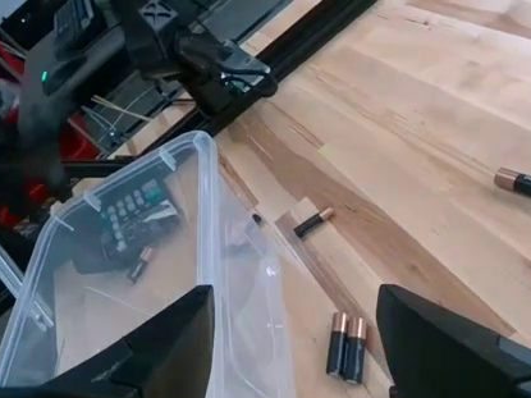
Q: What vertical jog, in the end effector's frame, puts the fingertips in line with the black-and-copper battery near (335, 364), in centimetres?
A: The gripper should go 14.5cm down.
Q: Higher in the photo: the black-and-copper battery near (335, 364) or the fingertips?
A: The fingertips are higher in the photo.
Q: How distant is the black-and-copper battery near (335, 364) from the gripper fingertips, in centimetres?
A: It measures 22.0cm.
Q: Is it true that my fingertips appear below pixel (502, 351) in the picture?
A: No.
